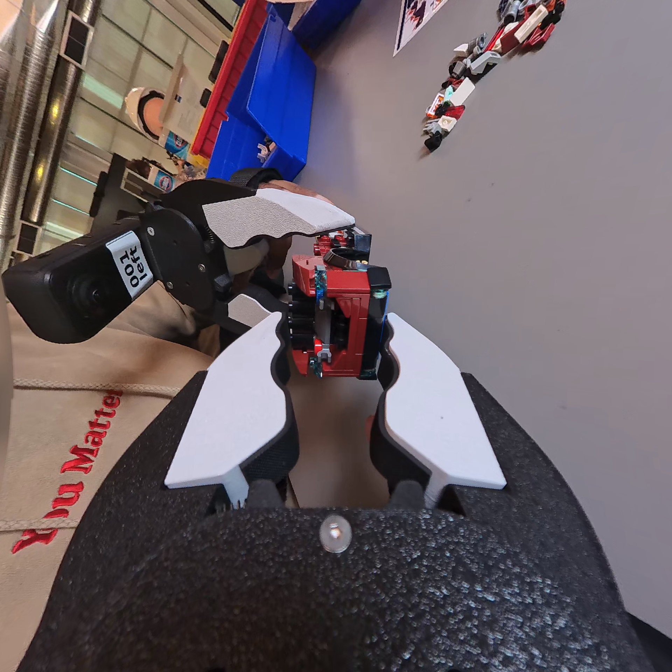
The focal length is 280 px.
Of the spot at column 595, row 229 and the spot at column 30, row 36, the more distant from the viewpoint is the spot at column 30, row 36.
The depth at the spot at column 408, row 153 is 24.6 cm.
Depth comparison of the spot at column 414, row 145 and the spot at column 348, row 95: the farther is the spot at column 348, row 95.
The spot at column 416, row 201 appears at a camera distance of 22.1 cm.
From where the picture was taken, the spot at column 443, row 551 is about 4.7 cm away.
distance from the spot at column 416, row 201 to the spot at column 30, row 36 is roughly 659.9 cm
